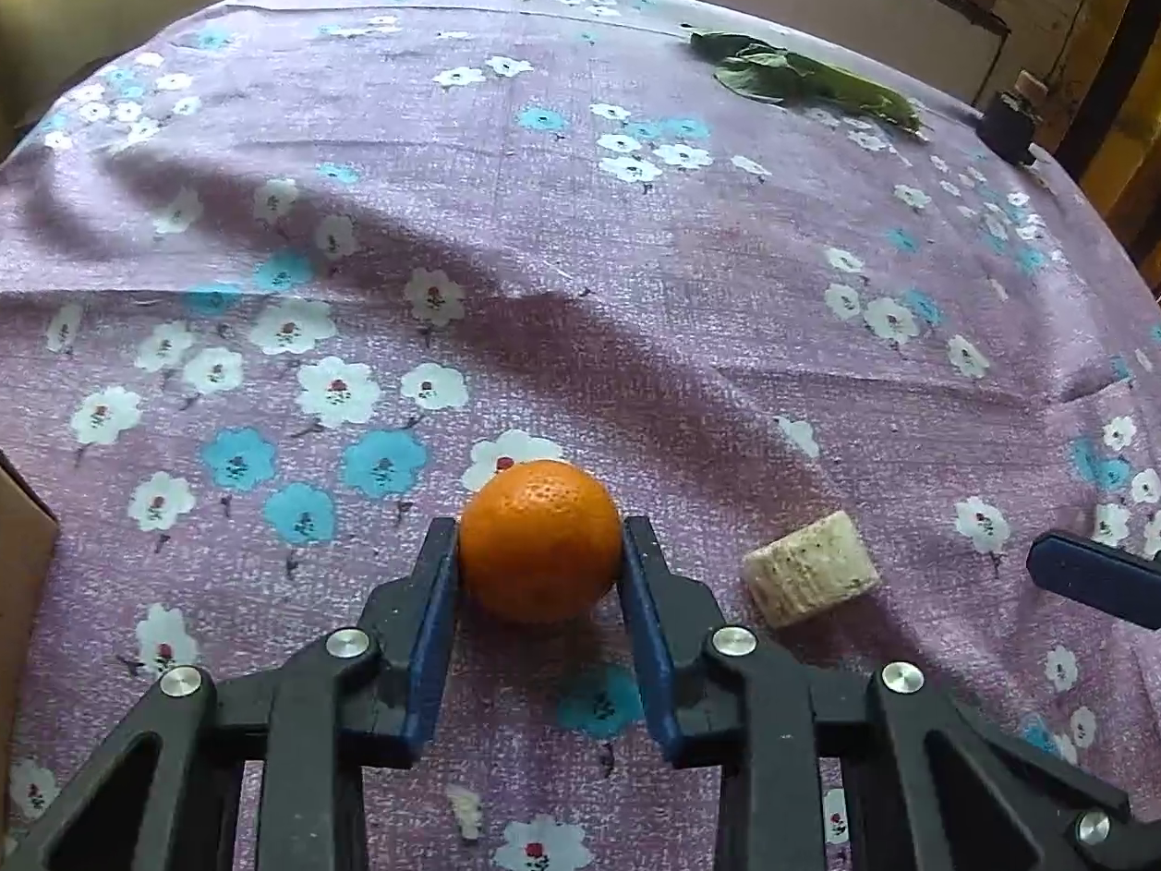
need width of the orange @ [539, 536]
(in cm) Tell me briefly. About 3.3cm across.
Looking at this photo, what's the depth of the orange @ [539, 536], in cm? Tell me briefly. Looks like 10.6cm.
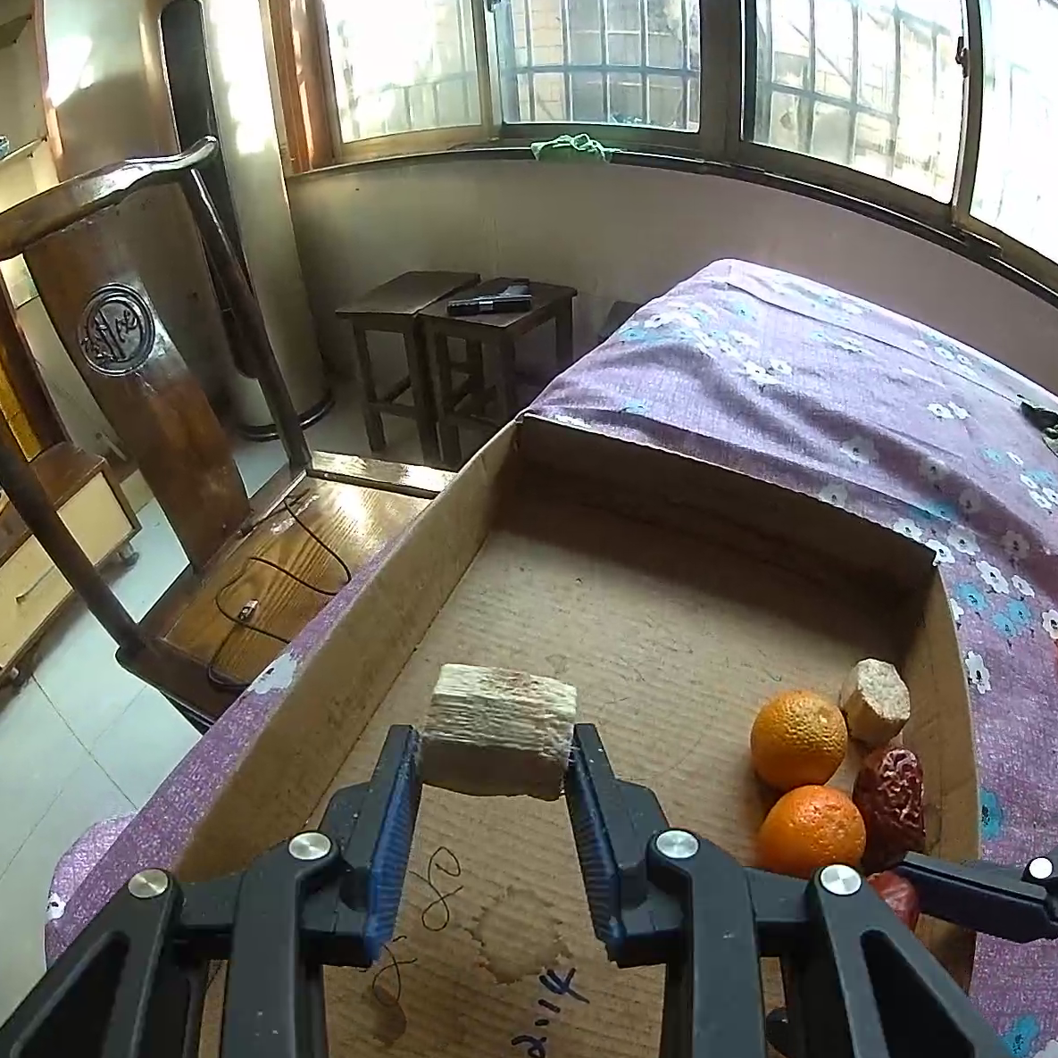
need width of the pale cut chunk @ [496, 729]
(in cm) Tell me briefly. About 2.9cm across.
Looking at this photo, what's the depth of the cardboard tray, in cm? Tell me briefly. Looks like 21.7cm.
